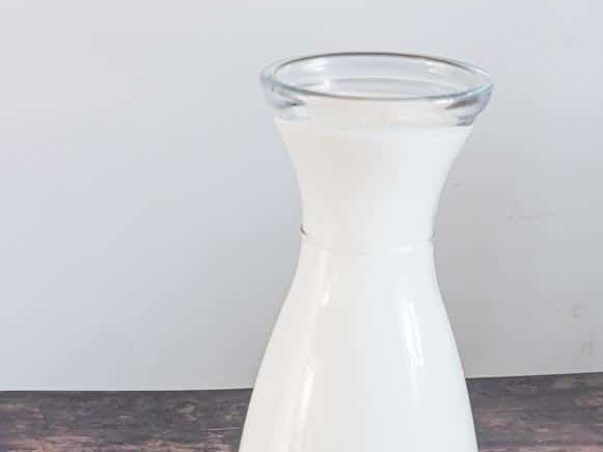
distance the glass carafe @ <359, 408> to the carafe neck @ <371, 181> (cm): 8
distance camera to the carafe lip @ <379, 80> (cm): 81
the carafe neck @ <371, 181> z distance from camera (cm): 76
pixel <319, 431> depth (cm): 78
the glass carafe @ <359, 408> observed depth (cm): 78
